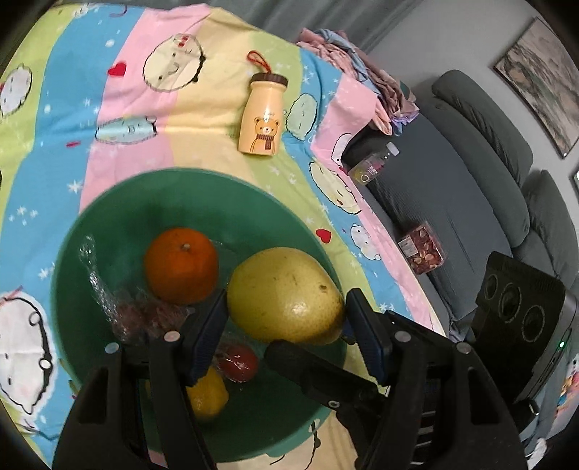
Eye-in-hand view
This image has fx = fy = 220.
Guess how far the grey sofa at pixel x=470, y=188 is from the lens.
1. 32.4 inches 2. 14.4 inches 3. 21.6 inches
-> 3
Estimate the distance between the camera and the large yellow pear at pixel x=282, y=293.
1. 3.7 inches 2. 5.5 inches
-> 1
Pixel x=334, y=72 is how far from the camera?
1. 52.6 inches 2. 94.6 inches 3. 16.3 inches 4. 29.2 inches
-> 3
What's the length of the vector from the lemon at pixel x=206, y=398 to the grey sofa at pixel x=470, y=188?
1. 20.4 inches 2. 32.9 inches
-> 2
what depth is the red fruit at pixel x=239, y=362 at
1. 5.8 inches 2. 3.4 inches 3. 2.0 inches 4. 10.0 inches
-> 1
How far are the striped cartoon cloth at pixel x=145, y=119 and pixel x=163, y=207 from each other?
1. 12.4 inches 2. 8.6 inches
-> 2
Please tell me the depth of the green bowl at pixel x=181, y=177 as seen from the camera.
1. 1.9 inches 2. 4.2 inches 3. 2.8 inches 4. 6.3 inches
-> 4
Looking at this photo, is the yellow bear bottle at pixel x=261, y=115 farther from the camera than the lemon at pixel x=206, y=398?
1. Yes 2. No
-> 1
